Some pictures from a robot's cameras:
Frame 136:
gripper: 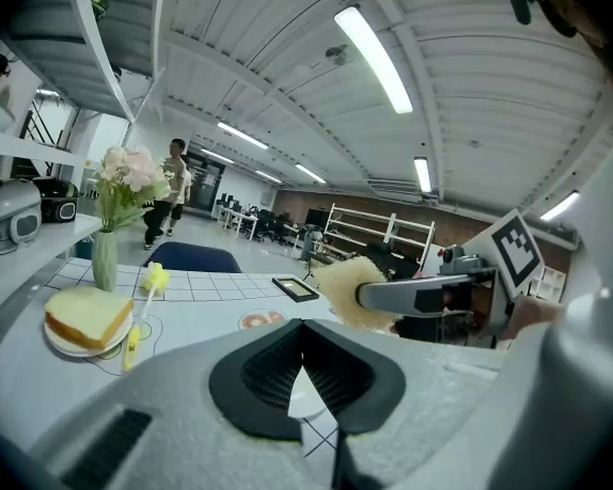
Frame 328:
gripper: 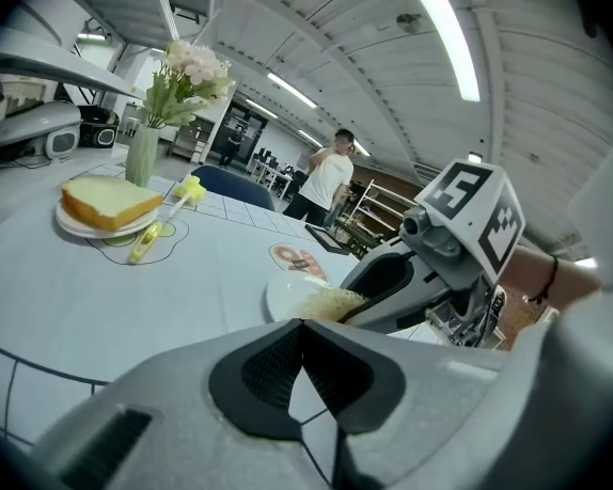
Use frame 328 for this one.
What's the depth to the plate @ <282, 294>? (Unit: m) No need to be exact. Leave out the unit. 0.2
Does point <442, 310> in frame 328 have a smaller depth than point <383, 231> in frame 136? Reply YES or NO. YES.
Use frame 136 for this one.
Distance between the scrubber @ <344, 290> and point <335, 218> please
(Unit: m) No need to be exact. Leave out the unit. 5.0
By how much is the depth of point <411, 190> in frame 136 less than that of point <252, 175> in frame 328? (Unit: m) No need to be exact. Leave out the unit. 1.0
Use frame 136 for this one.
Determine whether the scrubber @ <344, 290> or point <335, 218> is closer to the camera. scrubber @ <344, 290>
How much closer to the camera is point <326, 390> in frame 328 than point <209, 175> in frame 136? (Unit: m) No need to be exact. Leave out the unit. 4.4
